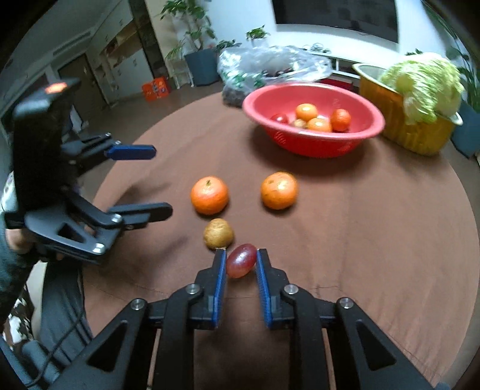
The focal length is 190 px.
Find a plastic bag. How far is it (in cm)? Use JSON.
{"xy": [270, 66], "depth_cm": 36.5}
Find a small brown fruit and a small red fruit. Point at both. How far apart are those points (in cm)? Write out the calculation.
Small brown fruit: at (218, 233), depth ≈ 15.1 cm
Small red fruit: at (241, 260), depth ≈ 11.5 cm
Offset across the image ≈ 2.3 cm
Depth offset = 15.1 − 11.5 = 3.6 cm
Distance = √(offset across the image² + depth offset²) = √(2.3² + 3.6²) = 4.3 cm
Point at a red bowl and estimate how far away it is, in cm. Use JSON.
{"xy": [315, 144], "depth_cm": 17.5}
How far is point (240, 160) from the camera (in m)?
0.23
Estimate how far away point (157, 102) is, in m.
2.13
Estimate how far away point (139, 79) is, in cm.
251.0
